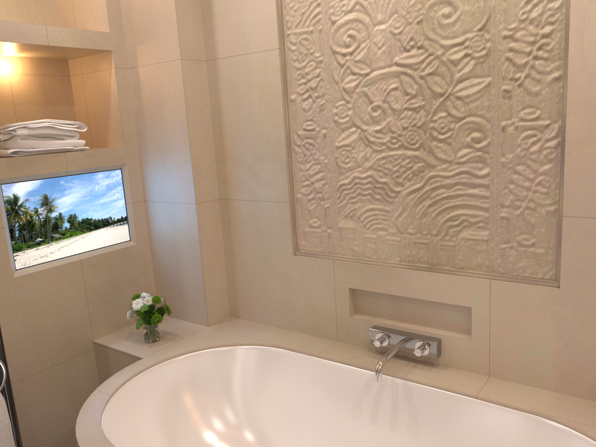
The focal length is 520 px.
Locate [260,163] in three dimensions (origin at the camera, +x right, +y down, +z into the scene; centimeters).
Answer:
(-17, -27, 229)

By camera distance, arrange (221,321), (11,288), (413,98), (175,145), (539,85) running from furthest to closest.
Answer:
(221,321), (175,145), (11,288), (413,98), (539,85)

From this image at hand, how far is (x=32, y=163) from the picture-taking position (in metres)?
2.13

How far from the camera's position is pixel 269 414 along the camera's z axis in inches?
86.4

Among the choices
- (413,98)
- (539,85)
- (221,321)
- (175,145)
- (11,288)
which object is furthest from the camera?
(221,321)

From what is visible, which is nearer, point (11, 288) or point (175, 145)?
point (11, 288)

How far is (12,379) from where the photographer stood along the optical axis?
2.12 metres

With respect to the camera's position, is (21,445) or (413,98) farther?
(21,445)

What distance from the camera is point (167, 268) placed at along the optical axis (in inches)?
102

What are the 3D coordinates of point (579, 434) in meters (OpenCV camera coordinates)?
(0.83, 0.62, 1.52)

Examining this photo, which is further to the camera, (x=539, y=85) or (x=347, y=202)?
(x=347, y=202)

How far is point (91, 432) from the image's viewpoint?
1.67m

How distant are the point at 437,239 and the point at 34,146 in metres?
1.67

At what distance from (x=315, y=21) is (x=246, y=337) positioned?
1376mm

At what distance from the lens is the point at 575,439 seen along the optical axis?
5.01 feet

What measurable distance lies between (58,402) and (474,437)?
175 centimetres

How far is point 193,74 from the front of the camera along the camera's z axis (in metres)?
2.31

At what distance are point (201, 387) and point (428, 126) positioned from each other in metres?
1.43

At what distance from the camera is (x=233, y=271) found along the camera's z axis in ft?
8.29

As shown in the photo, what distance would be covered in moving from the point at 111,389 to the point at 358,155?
1297mm

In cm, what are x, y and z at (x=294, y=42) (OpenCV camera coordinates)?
(-1, -74, 209)

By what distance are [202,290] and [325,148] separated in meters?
0.92

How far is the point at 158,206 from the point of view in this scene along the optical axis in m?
2.53
